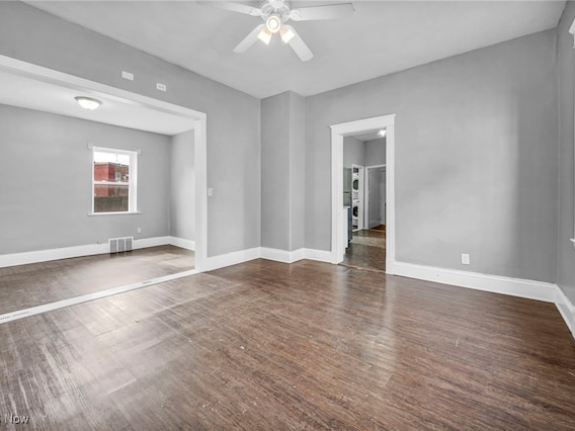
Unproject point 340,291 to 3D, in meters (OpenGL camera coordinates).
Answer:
(0.64, -0.92, -3.13)

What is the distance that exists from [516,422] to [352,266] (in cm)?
297

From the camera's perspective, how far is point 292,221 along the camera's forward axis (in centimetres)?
460

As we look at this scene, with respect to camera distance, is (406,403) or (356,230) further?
(356,230)

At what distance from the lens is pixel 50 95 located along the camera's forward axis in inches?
161

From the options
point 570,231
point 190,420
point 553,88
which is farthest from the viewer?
point 553,88

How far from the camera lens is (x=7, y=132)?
453 cm

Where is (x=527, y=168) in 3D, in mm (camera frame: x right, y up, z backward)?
(2651, 519, -2789)

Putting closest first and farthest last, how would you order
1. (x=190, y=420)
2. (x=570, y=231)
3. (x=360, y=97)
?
(x=190, y=420) < (x=570, y=231) < (x=360, y=97)

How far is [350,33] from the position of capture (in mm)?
2814

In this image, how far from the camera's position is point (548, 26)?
2629mm

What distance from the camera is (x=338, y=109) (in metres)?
4.33

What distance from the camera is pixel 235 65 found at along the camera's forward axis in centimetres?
359

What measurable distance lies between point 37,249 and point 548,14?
777 centimetres

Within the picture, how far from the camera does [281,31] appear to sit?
2.36 metres

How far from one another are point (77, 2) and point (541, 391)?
464 centimetres

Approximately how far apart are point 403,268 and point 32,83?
5665 mm

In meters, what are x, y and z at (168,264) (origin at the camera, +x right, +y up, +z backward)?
(-2.02, -0.84, -4.55)

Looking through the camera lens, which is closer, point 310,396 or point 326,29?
point 310,396

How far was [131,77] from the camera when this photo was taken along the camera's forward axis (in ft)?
10.5

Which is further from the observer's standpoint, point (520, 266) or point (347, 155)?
point (347, 155)

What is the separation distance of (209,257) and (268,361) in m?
2.56

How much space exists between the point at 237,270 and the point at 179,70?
9.74 ft
